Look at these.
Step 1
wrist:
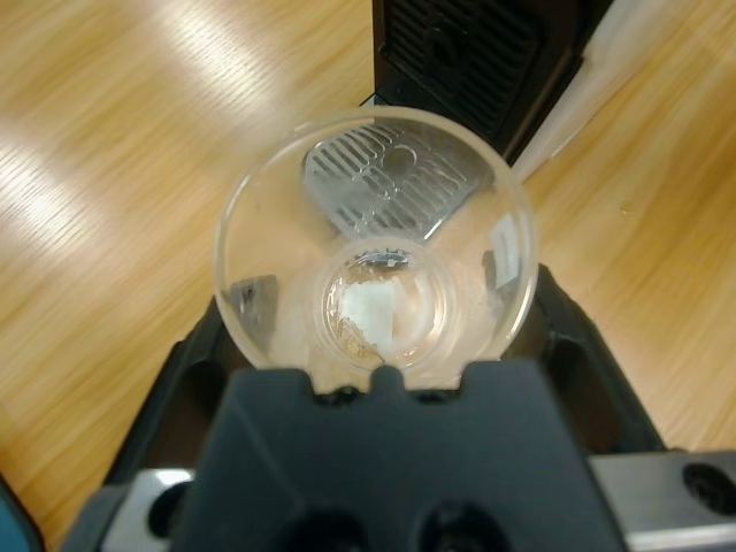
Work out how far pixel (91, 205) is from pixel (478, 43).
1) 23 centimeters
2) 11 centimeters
1) 23 centimeters
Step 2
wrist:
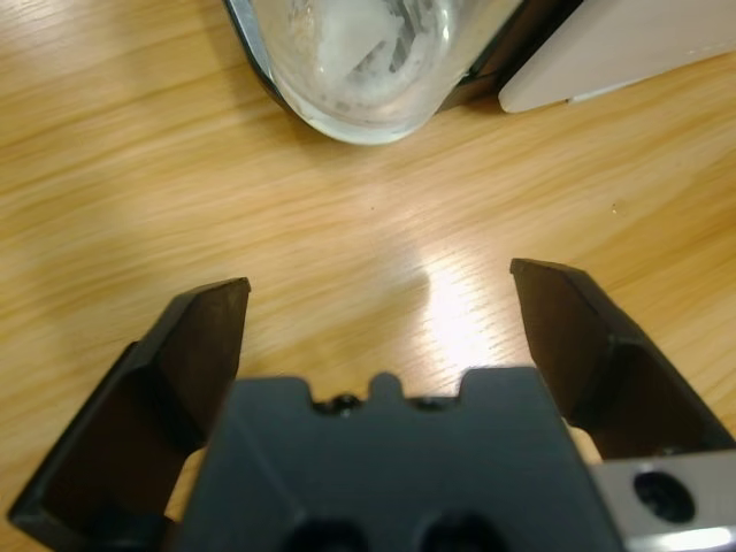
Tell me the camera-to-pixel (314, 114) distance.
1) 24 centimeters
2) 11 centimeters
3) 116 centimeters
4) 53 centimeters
2) 11 centimeters
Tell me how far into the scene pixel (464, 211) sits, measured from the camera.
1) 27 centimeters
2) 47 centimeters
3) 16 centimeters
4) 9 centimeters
3) 16 centimeters
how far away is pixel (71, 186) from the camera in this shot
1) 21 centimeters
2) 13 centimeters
2) 13 centimeters
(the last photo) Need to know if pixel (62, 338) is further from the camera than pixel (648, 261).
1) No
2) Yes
1) No
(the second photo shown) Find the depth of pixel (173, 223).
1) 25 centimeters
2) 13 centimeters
2) 13 centimeters
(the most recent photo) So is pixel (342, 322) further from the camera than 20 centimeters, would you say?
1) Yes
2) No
2) No
